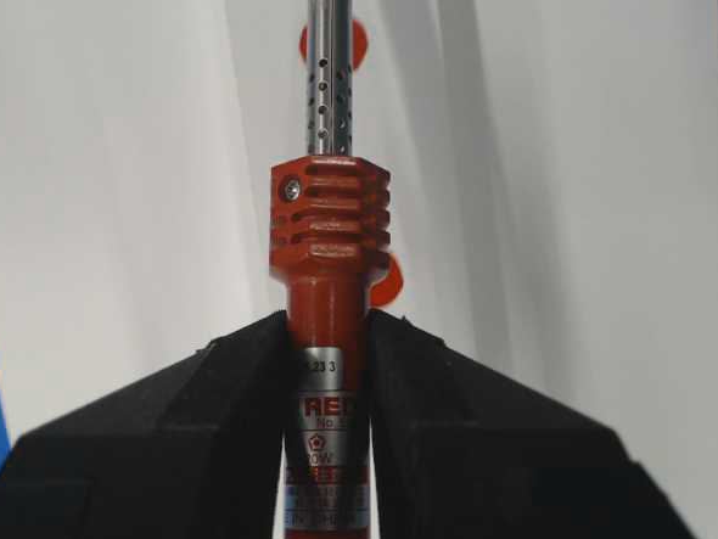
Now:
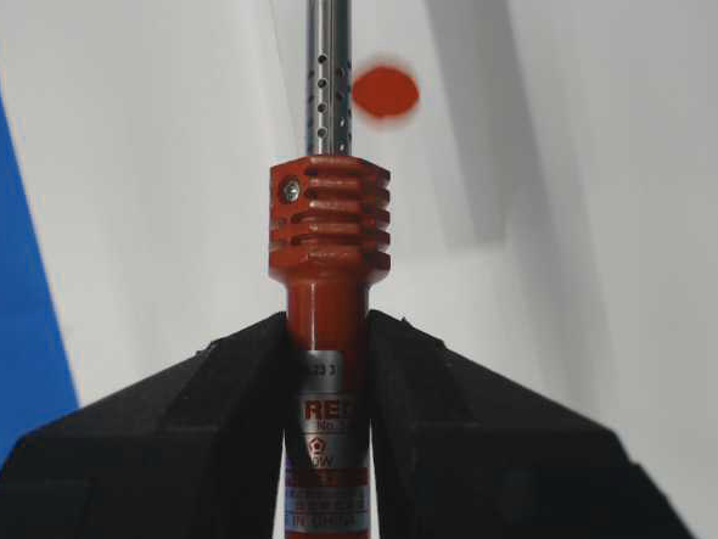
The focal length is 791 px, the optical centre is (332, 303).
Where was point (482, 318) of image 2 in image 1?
hidden
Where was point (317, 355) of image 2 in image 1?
moved
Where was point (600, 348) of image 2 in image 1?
hidden
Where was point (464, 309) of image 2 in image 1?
hidden
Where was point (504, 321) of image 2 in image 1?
hidden
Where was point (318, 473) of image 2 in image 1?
moved
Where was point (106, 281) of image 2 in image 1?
hidden
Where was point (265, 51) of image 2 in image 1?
[242, 224]
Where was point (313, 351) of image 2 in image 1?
moved
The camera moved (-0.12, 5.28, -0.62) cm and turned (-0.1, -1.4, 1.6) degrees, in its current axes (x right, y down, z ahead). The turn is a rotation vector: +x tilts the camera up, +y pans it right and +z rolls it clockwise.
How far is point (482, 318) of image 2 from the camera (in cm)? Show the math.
In image 1: hidden, so can't triangulate
Depth by eye ≈ 24.6 cm
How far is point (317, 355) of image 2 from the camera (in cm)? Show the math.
In image 1: it moved, so can't triangulate
Depth by eye ≈ 14.5 cm
